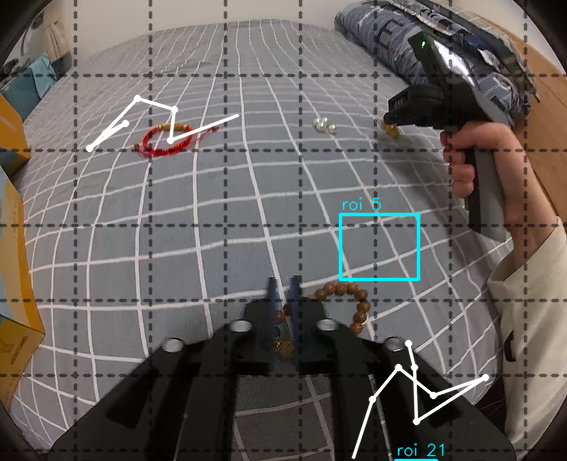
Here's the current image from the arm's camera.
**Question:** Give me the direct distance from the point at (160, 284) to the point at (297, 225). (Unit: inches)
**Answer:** The real-world distance between the point at (160, 284) and the point at (297, 225) is approximately 4.2 inches.

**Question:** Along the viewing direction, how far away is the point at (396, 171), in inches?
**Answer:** Looking through the camera, the point at (396, 171) is about 8.5 inches away.

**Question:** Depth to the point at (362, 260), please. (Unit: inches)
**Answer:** The point at (362, 260) is at a depth of 6.0 inches.

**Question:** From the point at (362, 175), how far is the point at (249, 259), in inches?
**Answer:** Measured in 3D, the distance from the point at (362, 175) to the point at (249, 259) is 5.5 inches.

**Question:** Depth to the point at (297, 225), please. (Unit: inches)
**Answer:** In this image, the depth of the point at (297, 225) is roughly 6.3 inches.

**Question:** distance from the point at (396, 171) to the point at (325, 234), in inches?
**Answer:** A straight line from the point at (396, 171) to the point at (325, 234) would be 5.2 inches long.

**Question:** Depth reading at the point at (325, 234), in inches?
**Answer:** The distance between the lens and the point at (325, 234) is 6.3 inches.

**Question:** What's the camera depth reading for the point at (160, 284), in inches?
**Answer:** In camera coordinates, the point at (160, 284) has a depth of 5.0 inches.

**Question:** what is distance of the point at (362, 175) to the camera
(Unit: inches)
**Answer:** From where the picture was taken, the point at (362, 175) is about 7.9 inches away.

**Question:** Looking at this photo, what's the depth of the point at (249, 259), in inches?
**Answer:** The estimated depth of the point at (249, 259) from the camera is 5.6 inches.

